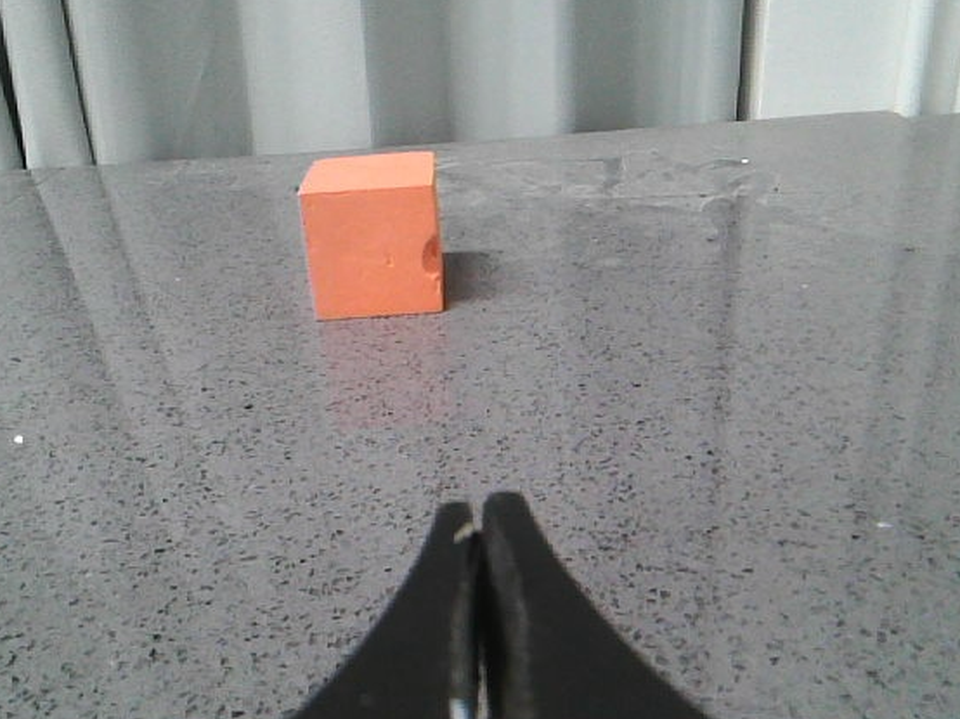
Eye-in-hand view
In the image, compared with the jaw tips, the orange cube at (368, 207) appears higher.
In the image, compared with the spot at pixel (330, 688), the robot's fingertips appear higher.
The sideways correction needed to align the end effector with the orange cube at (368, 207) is 4.9 centimeters to the left.
